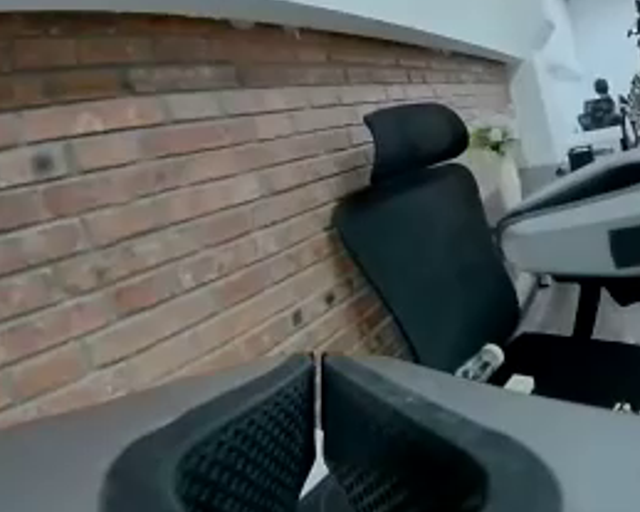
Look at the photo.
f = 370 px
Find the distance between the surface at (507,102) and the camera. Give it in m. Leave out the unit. 2.094
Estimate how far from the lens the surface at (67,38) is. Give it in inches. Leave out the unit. 20.7
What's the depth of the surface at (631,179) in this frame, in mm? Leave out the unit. 178
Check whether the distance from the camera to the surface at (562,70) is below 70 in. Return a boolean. False
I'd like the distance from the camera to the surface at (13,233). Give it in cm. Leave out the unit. 49.2
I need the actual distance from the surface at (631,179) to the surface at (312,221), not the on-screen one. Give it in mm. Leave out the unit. 768
